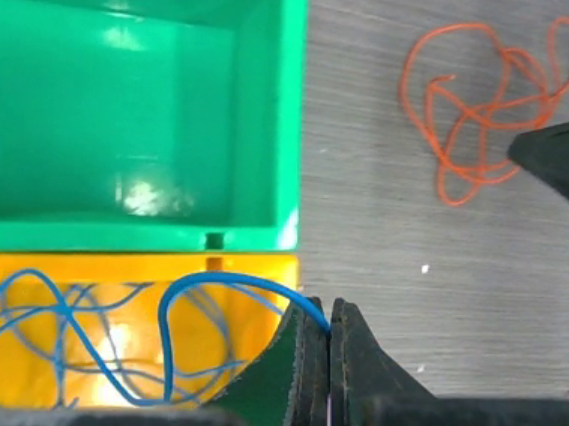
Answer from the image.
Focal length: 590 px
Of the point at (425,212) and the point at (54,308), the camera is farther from the point at (425,212).
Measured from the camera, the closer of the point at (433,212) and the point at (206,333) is the point at (206,333).
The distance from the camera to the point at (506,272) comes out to 37.2 cm.
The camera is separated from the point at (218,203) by 31.1 cm.
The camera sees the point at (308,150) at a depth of 33.0 cm.
